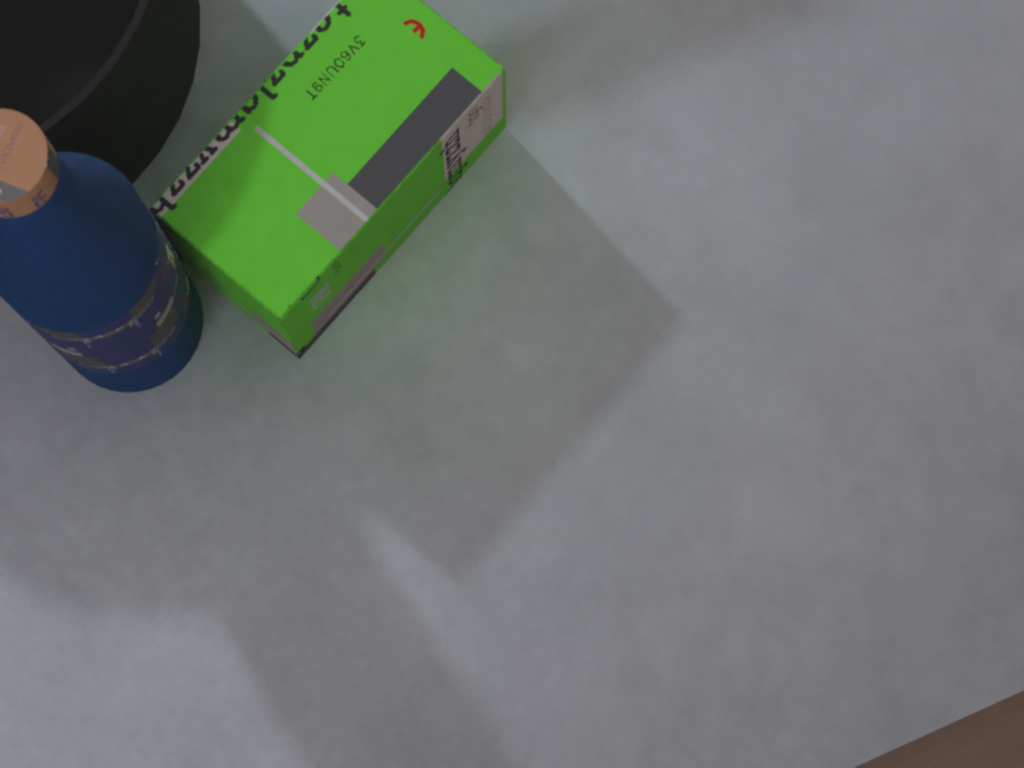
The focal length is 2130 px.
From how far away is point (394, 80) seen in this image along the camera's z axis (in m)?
0.820

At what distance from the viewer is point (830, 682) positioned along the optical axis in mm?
851

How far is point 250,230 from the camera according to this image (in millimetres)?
809

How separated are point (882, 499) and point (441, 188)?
8.65 inches

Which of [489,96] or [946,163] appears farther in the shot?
[946,163]

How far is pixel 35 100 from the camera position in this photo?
35.09 inches

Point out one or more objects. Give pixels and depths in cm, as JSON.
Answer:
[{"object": "bottle", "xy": [91, 264], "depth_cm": 71.9}]

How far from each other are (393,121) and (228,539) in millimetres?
183

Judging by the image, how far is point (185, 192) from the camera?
2.664ft

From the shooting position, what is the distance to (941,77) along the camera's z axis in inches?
35.39

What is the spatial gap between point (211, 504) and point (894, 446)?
0.914ft

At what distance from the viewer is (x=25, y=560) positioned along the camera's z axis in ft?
2.821

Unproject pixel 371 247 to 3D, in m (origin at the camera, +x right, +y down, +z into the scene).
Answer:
(-0.056, -0.054, 0.843)

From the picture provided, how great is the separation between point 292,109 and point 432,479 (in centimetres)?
16.1

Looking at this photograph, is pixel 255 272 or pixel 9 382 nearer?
pixel 255 272

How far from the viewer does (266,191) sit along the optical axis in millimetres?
812

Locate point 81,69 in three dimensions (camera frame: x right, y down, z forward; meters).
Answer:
(-0.180, -0.132, 0.894)
